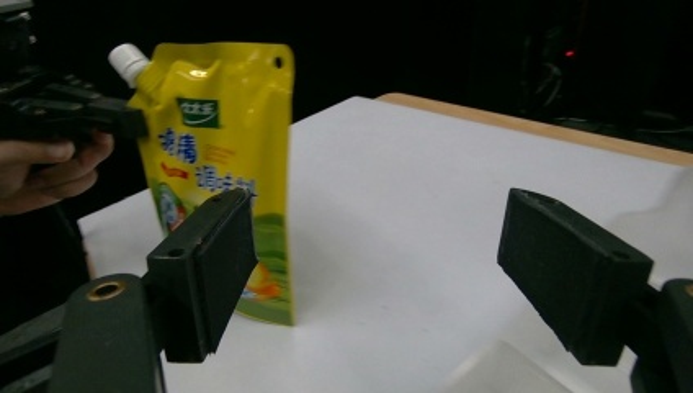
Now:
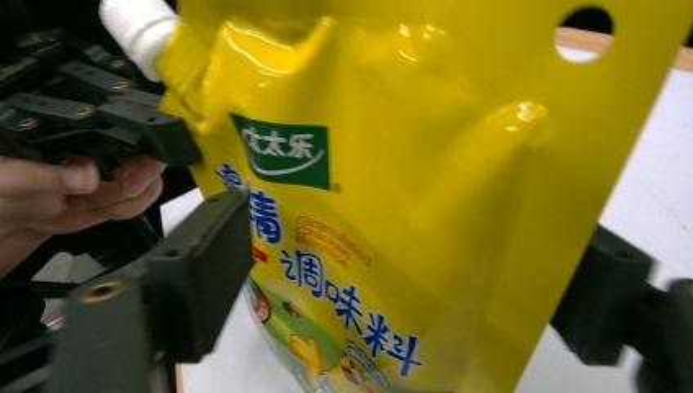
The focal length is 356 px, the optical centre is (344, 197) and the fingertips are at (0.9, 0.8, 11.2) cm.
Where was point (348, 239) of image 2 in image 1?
[227, 149]
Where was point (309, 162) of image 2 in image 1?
[211, 116]
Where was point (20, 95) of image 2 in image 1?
[25, 99]
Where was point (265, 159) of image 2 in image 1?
[191, 116]
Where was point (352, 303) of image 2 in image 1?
[228, 181]
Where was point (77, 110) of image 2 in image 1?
[72, 105]
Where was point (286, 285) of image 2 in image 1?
[197, 192]
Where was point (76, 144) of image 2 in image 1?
[64, 129]
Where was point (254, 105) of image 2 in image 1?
[189, 91]
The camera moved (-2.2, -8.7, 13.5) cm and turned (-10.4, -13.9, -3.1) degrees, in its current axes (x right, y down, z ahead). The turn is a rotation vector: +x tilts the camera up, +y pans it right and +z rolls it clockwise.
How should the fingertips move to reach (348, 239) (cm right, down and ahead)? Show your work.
In image 1: (227, 149)
Lens distortion: small
Without the rotation = (227, 149) rotated by (10.4, 13.9, 3.1) degrees = (319, 81)
Disparity in y = 81 - 239 = -158 px
Pixels from centre = 81 - 197 = -116 px
Depth = (focal length * move down - pixels from centre * move ahead) / disparity = (356 * (-8.7) - (-116) * 13.5) / (-158) = (-3097.2 - (-1566)) / (-158) = -1531.2 / (-158) = 9.7 cm
Right of the camera = (x - centre x) * depth / focal length = (348 - 344) * 9.7 / 356 = 0.1 cm
Down from the camera = (y - centre y) * depth / focal length = (239 - 197) * 9.7 / 356 = 1.1 cm
From the fingertips = (right, down, depth) - fingertips = (0.1, 1.1, 9.7) - (0.9, 0.8, 11.2) = (-0.8, 0.3, -1.5) cm
Between the fingers? yes
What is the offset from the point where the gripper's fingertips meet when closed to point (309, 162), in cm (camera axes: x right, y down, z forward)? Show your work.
In image 1: (211, 116)
Lens distortion: small
Without the rotation = (211, 116) rotated by (10.4, 13.9, 3.1) degrees = (304, 46)
Disparity in y = 46 - 162 = -116 px
Pixels from centre = 46 - 197 = -151 px
Depth = (focal length * move down - pixels from centre * move ahead) / disparity = (356 * (-8.7) - (-151) * 13.5) / (-116) = (-3097.2 - (-2038.5)) / (-116) = -1058.7 / (-116) = 9.1 cm
Right of the camera = (x - centre x) * depth / focal length = (309 - 344) * 9.1 / 356 = -0.9 cm
Down from the camera = (y - centre y) * depth / focal length = (162 - 197) * 9.1 / 356 = -0.9 cm
From the fingertips = (right, down, depth) - fingertips = (-0.9, -0.9, 9.1) - (0.9, 0.8, 11.2) = (-1.8, -1.7, -2.1) cm
Between the fingers? no
